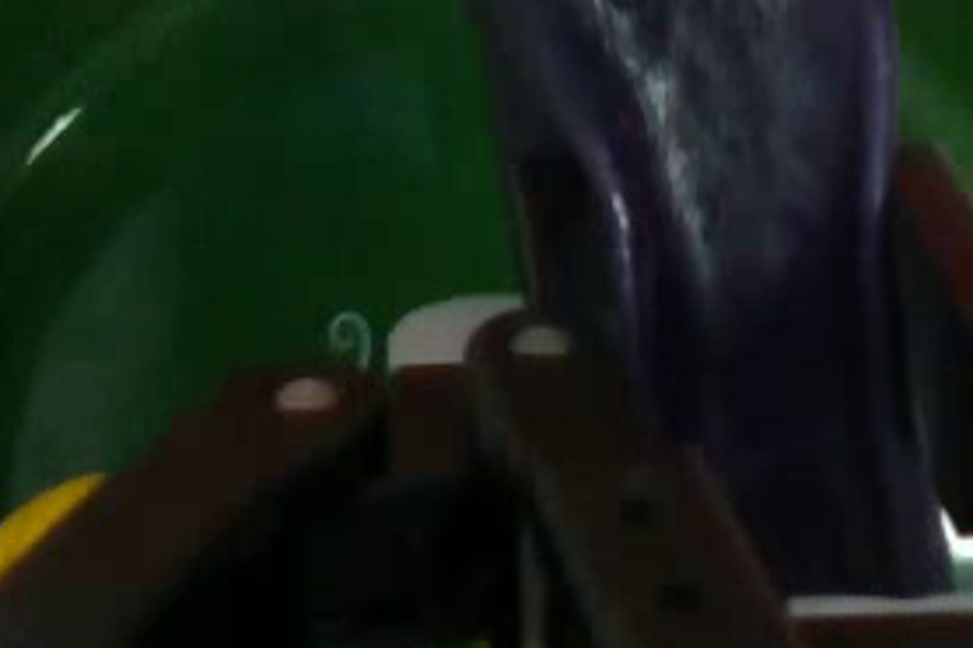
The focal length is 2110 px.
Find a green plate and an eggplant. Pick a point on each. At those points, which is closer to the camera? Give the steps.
Green plate: at (148, 204), depth ≈ 30.9 cm
Eggplant: at (694, 61), depth ≈ 18.1 cm
Depths: 18.1 < 30.9
Closer to the camera: eggplant
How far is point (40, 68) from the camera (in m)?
0.300
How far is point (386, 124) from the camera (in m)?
0.310
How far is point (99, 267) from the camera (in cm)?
30.8
